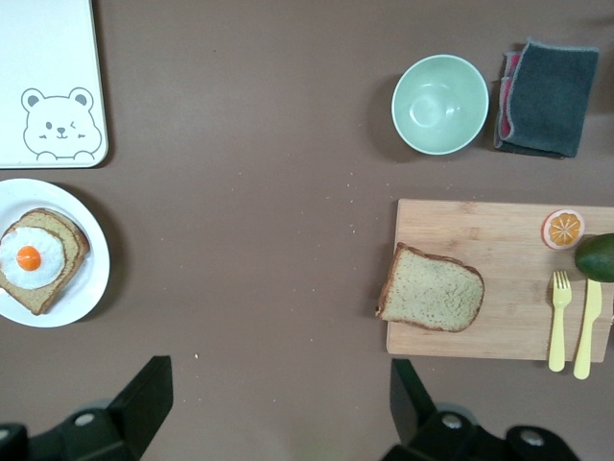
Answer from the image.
For this image, determine the depth of the bases at 119,423. -> 11.2 cm
the point at 71,327 further than 30 cm from cam
Yes or no? -> yes
From the camera, how far is the point at 30,109? -> 53.1 cm
What's the depth of the point at 104,282 in this frame? -> 55.3 cm
Of the point at 487,203 and the point at 378,447, which lies nearer to the camera? -> the point at 487,203
How far does the camera sit from the point at 309,192? -> 54.2 cm
how far away is the point at 217,204 from the camera in this shot -> 55.0 cm
